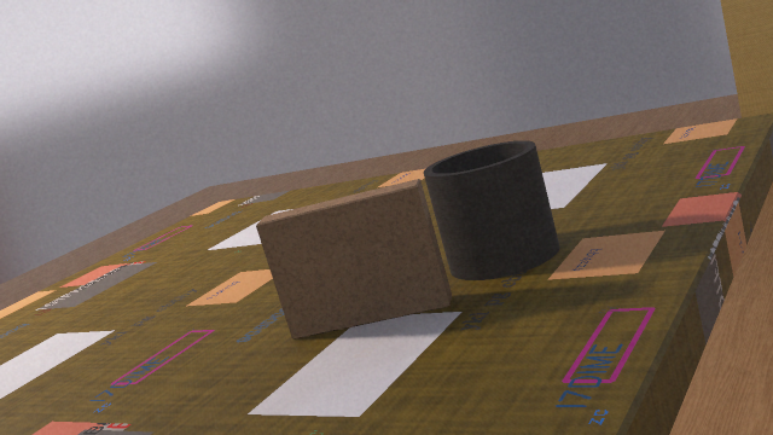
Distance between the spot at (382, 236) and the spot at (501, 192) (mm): 68 millimetres
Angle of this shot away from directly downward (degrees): 77°
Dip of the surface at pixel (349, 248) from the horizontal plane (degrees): 90°
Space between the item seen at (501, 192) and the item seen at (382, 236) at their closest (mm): 20 millimetres
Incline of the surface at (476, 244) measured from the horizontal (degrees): 90°
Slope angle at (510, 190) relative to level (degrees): 90°
